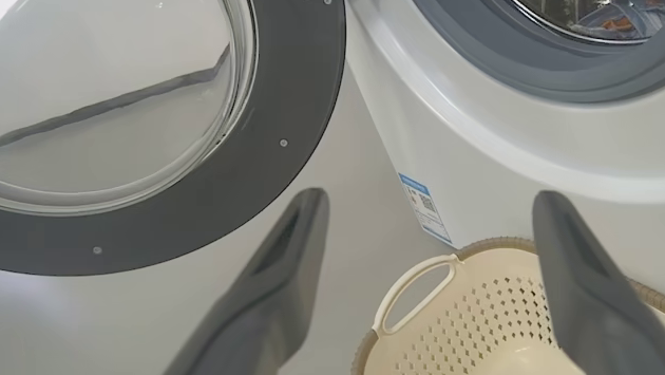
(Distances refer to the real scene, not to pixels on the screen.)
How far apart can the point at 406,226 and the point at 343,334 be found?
0.213 meters

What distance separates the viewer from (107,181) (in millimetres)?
517

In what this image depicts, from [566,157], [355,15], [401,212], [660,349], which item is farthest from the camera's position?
[401,212]

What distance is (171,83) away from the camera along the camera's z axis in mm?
495

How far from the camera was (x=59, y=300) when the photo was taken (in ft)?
3.466

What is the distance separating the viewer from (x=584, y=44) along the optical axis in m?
0.425

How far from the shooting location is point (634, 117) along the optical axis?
0.345 meters

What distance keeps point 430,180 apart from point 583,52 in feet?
0.892

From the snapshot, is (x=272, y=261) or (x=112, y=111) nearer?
(x=272, y=261)

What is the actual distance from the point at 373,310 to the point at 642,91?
1.584 feet

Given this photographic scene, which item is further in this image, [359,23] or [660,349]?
[359,23]

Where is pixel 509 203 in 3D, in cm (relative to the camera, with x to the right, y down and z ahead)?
(18.4, 1.7, 52.0)

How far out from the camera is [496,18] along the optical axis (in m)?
0.470

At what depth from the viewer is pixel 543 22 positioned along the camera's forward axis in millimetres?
478

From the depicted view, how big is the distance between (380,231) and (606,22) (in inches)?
19.34

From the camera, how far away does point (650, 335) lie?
0.217 ft

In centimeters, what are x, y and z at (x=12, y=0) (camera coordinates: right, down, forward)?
(-24.9, -14.7, 44.0)

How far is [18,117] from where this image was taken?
475mm

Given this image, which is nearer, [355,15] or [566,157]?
[566,157]

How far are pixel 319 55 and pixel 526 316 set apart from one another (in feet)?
1.183

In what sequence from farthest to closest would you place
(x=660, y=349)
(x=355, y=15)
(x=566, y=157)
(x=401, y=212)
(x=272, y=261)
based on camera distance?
(x=401, y=212)
(x=355, y=15)
(x=566, y=157)
(x=272, y=261)
(x=660, y=349)

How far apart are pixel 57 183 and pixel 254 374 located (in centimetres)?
49.1

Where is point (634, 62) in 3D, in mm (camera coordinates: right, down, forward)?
(200, -83, 315)
